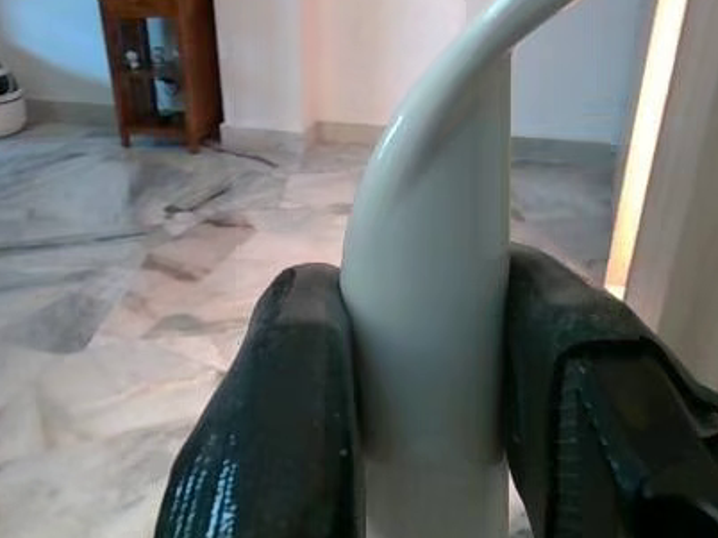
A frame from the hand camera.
Question: distance from pixel (184, 472) to pixel (408, 429)? I need it in cm. Leave out the unit.
Answer: 3.0

Question: Find the depth of the dustpan handle @ (436, 335). I need it in cm. Leave out the unit.
Answer: 8.0

Question: Which one's nearer, pixel (506, 420) or pixel (184, 472)?
Answer: pixel (184, 472)

Question: If I'm looking through this camera, how far away is pixel (408, 429)? I need it in cm. Leave out the unit.
Answer: 8.5

Question: Is pixel (449, 406) more remote from the camera than pixel (65, 447)?
Answer: No.

